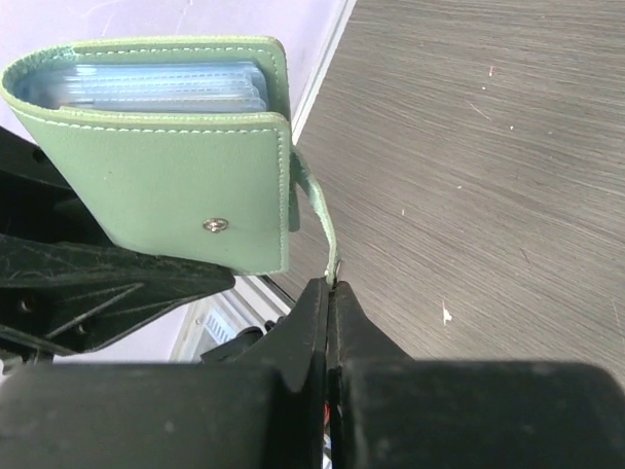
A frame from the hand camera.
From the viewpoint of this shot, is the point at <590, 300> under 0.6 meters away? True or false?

true

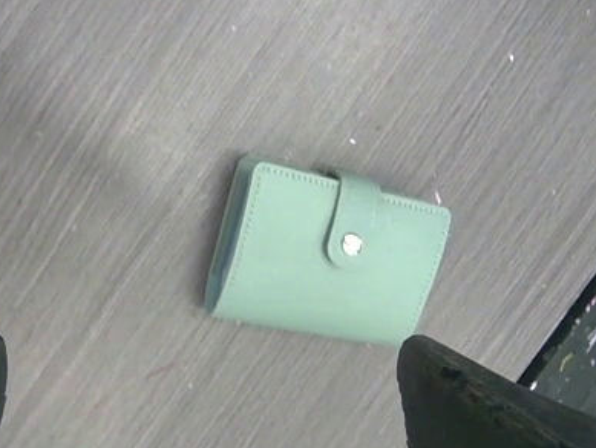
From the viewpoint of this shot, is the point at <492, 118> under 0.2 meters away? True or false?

false

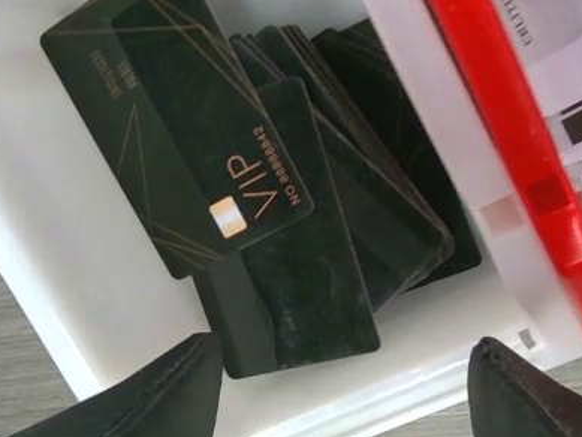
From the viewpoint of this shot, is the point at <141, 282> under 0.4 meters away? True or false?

true

